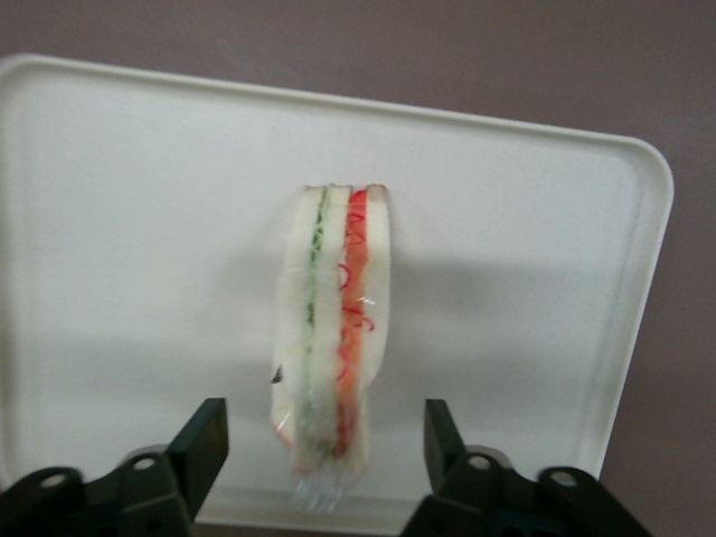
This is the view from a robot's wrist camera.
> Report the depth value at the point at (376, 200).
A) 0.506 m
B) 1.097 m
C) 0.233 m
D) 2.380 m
C
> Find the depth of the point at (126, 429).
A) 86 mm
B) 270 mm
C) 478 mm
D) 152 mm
B
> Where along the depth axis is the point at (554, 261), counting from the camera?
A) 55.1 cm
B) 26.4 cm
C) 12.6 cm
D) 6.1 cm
B
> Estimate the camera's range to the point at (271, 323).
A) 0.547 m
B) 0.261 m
B
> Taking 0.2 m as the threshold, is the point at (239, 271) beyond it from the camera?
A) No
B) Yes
B
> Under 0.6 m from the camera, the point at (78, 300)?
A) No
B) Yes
B
